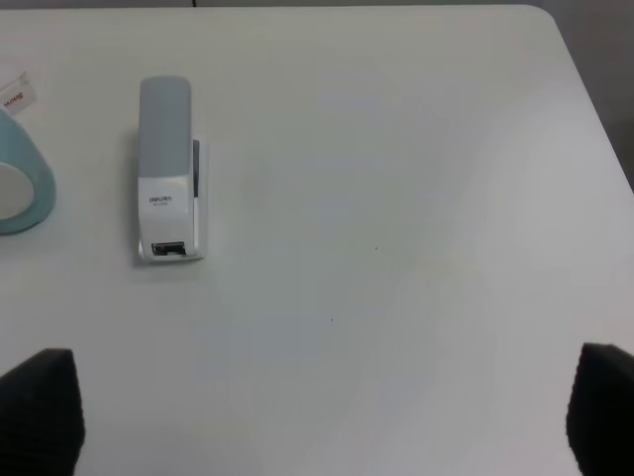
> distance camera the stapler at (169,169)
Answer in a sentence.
The stapler at (169,169) appears at a camera distance of 422 millimeters.
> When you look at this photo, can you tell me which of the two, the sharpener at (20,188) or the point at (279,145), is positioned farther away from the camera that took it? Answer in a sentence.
As for the sharpener at (20,188) and the point at (279,145), the farther away is the point at (279,145).
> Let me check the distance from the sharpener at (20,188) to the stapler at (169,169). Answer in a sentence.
Taking depth into account, the sharpener at (20,188) and the stapler at (169,169) are 104 millimeters apart.
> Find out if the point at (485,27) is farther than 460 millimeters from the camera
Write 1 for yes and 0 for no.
1
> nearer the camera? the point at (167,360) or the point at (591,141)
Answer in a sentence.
When the point at (167,360) and the point at (591,141) are compared by distance to the camera, the closer is the point at (167,360).
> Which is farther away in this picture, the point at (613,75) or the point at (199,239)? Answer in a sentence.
In this photo, of the point at (613,75) and the point at (199,239), the more distant one is the point at (613,75).
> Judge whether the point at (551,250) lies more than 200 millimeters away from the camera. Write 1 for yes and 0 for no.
1
